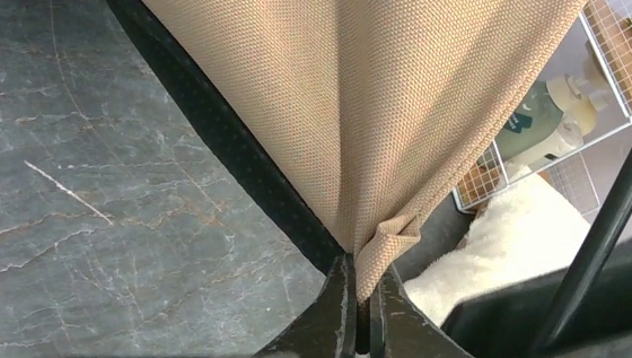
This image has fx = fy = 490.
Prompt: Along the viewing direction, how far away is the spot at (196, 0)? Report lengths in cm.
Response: From the viewpoint of this photo, the spot at (196, 0) is 13.5 centimetres away.

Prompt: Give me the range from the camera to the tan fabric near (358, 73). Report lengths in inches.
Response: The range from the camera to the tan fabric near (358, 73) is 4.9 inches.

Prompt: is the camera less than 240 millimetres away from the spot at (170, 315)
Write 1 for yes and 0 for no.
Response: 0

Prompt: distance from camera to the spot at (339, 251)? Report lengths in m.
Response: In camera coordinates, the spot at (339, 251) has a depth of 0.139 metres.

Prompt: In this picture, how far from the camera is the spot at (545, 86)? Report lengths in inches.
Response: From where the picture was taken, the spot at (545, 86) is about 24.5 inches away.

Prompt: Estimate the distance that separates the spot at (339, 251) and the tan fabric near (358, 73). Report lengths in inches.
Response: The distance separating the spot at (339, 251) and the tan fabric near (358, 73) is roughly 2.0 inches.

